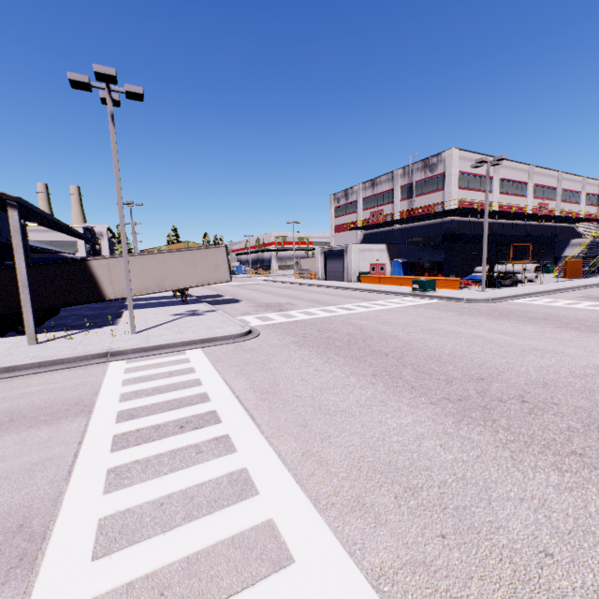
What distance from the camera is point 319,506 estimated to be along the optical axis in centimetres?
377

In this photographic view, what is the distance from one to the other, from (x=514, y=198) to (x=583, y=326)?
115 feet

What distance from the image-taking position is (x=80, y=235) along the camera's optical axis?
2170 centimetres

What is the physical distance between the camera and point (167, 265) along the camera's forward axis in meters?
20.7

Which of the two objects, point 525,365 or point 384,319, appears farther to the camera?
point 384,319

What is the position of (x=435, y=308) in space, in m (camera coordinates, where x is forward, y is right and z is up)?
(18.36, 8.35, -0.55)

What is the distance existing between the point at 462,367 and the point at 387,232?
124ft

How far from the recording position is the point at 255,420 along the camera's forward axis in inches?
232

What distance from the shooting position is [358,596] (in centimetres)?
274

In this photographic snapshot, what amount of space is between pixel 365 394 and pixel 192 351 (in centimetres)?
669

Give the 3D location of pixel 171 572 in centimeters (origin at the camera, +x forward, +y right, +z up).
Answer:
(302, -129, -275)

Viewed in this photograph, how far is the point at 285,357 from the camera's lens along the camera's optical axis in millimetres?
9719

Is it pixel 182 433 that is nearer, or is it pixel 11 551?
pixel 11 551

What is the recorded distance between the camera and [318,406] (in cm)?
638

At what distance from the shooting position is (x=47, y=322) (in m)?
21.4

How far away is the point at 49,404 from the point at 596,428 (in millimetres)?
11076

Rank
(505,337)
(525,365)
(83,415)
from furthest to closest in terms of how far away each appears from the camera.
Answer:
(505,337) → (525,365) → (83,415)

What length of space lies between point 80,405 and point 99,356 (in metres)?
3.77

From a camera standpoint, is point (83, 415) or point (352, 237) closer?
point (83, 415)

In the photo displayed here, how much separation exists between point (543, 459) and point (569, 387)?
3.47 m

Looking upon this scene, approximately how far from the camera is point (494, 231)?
125ft

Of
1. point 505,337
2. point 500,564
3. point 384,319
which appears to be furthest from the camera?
point 384,319

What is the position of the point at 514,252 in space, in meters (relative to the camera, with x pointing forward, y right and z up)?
(41.09, 29.47, 6.49)
